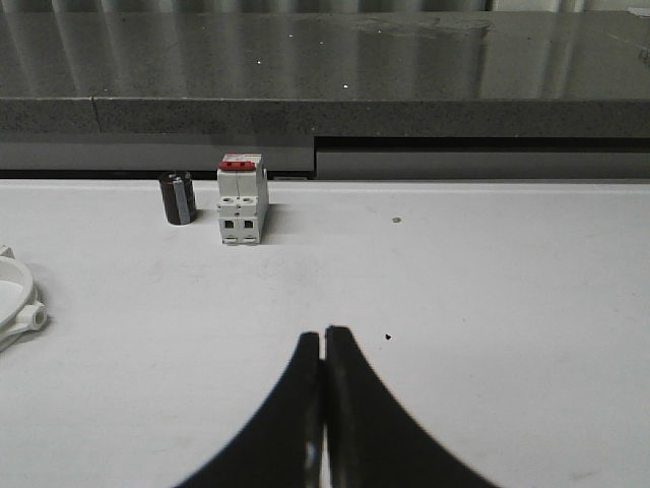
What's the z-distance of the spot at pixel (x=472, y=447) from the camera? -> 278 millimetres
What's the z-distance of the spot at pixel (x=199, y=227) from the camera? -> 487 millimetres
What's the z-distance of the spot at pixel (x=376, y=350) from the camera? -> 342 millimetres
